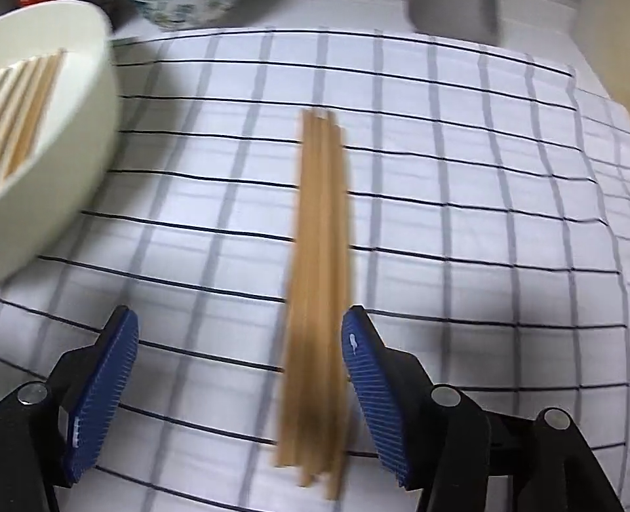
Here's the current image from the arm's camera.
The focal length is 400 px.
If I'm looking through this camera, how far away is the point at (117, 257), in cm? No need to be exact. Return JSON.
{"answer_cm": 23}

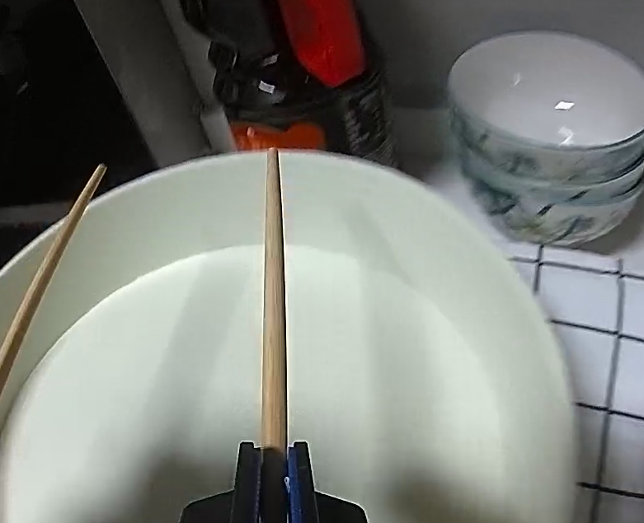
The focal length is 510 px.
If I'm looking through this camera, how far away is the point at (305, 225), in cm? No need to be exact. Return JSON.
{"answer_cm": 27}

